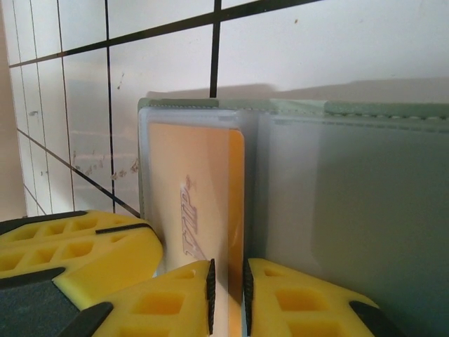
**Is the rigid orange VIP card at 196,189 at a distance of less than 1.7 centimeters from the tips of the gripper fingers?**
no

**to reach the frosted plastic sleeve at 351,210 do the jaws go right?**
yes

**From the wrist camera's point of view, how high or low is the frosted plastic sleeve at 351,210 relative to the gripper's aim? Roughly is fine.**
3 centimeters up

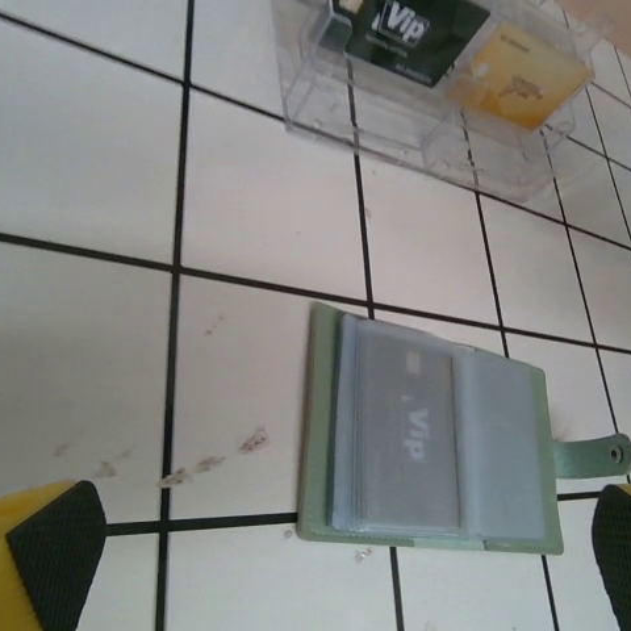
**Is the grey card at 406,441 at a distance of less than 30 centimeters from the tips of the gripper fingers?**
yes

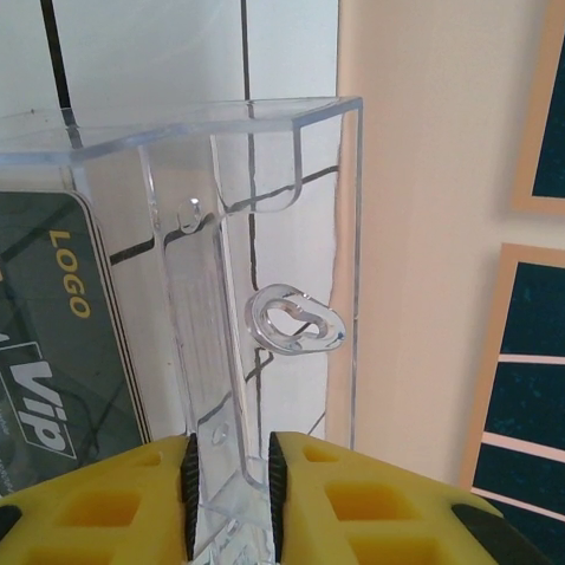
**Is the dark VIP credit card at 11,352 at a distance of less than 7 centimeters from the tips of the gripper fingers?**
yes

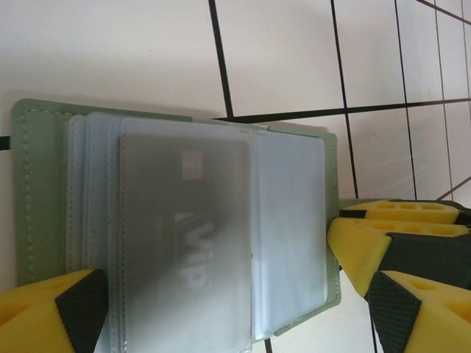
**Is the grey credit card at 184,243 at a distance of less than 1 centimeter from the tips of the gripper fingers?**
no

